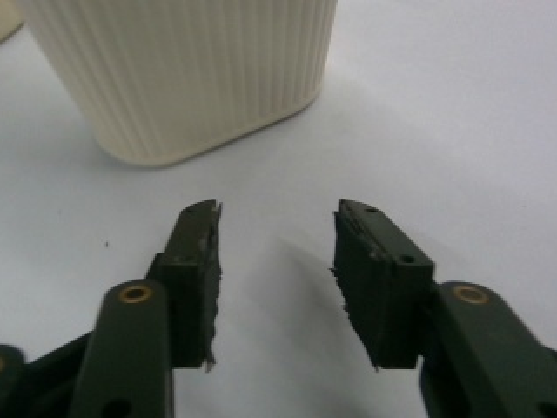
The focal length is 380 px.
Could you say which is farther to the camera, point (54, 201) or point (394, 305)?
point (54, 201)

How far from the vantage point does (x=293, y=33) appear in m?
0.12

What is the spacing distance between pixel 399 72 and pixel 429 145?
39 millimetres

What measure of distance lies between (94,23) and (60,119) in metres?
0.08

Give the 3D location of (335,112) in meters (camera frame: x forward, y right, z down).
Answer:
(0.156, 0.023, -0.039)

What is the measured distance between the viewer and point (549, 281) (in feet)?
0.42

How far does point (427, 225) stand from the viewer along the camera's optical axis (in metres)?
0.14

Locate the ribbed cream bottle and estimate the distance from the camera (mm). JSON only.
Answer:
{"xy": [199, 70], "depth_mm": 114}

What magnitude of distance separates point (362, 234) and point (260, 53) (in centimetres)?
7.0

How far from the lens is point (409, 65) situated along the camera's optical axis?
0.17 meters

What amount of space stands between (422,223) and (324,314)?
47 mm

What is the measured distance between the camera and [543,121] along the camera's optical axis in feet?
0.51

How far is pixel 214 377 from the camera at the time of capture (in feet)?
0.36

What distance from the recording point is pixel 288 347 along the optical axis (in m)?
0.12

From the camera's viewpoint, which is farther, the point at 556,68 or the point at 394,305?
the point at 556,68

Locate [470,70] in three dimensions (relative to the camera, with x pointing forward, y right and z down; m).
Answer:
(0.168, 0.082, -0.059)

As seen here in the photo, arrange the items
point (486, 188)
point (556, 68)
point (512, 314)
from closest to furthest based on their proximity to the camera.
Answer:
point (512, 314) < point (486, 188) < point (556, 68)

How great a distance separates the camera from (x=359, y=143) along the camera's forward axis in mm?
149
